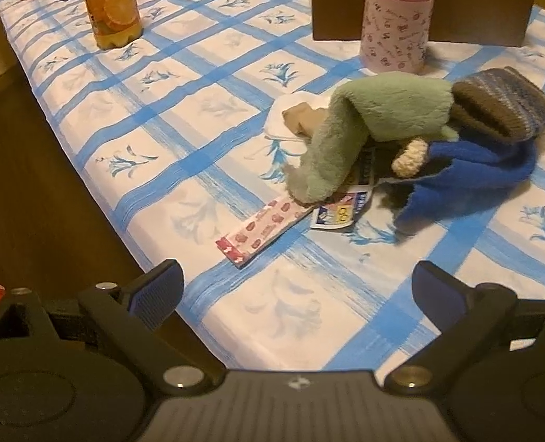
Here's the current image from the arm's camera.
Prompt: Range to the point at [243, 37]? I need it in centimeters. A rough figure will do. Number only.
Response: 51

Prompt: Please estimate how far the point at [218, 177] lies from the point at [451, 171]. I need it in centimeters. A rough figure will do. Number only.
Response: 20

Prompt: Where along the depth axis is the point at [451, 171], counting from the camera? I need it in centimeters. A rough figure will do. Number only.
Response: 27

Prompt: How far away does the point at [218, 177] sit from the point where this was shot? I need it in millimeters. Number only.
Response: 352

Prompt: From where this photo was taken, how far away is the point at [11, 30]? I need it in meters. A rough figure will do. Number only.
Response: 0.69

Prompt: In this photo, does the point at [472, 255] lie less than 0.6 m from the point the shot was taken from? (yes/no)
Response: Yes

